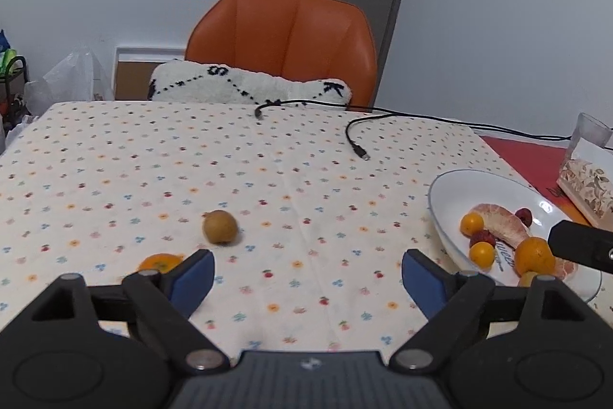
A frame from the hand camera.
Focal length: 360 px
Relative to the orange fruit at (x=160, y=261), is the camera's pointing error a leftward one?
Answer:
no
To group a napkin with the orange fruit at (x=160, y=261), which side of the photo, right or left, should it be placed on?
Answer:
left
